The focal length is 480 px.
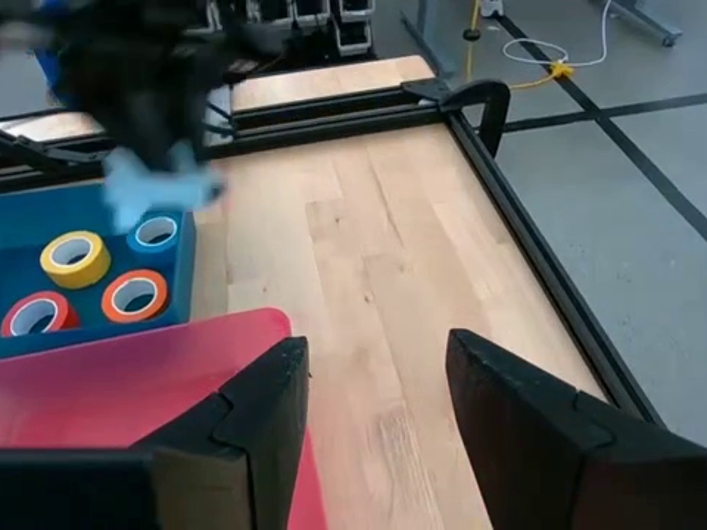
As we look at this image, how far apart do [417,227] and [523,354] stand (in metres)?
0.17

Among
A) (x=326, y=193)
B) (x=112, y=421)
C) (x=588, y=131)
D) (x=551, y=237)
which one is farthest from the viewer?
(x=588, y=131)

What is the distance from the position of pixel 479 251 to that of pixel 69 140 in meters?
0.54

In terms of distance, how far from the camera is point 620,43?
8.352 feet

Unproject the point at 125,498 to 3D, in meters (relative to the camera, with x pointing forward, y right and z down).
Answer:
(0.035, -0.017, 0.018)

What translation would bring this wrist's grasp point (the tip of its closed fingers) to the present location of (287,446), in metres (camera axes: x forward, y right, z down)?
(-0.030, -0.016, 0.012)

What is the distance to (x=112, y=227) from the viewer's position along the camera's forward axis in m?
0.51

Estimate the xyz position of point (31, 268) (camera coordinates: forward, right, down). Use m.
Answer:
(0.493, -0.348, 0.004)

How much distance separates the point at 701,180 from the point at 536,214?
0.67 meters

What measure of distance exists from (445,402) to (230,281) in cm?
23.7

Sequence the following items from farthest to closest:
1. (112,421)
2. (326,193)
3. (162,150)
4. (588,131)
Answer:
(588,131)
(326,193)
(112,421)
(162,150)

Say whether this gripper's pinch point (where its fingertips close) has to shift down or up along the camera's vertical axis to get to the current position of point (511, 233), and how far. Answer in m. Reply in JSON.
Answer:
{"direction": "up", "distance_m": 0.052}

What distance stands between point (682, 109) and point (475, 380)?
2590mm

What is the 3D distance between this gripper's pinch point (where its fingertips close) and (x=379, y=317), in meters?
0.34

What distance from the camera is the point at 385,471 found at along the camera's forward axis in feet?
1.17

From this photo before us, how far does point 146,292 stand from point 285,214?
17.2 centimetres

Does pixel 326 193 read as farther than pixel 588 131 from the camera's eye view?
No

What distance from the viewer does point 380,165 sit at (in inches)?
23.22

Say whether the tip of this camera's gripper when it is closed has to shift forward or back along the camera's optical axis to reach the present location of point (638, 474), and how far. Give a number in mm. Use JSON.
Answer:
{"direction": "back", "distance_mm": 60}

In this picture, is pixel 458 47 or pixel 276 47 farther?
pixel 458 47

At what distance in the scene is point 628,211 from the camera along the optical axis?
1735 millimetres

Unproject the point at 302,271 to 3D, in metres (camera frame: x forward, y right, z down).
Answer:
(0.484, -0.053, 0.007)

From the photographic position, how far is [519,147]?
6.517 feet

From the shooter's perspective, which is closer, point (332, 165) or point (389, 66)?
point (332, 165)

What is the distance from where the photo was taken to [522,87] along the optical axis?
7.512 feet

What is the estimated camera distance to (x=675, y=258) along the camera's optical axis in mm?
1590

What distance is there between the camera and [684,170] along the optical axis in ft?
6.16
